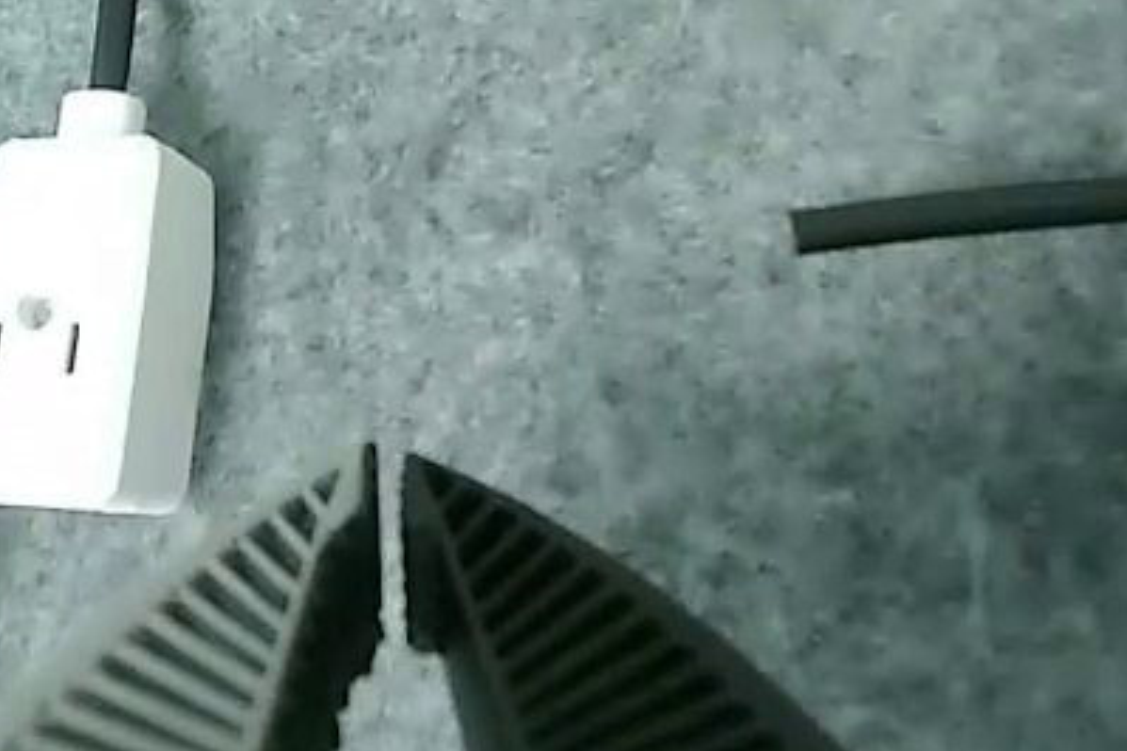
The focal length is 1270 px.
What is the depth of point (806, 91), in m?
0.159
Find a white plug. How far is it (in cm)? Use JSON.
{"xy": [86, 263], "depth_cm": 16.7}
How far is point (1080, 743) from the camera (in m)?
0.133
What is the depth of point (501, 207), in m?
0.170
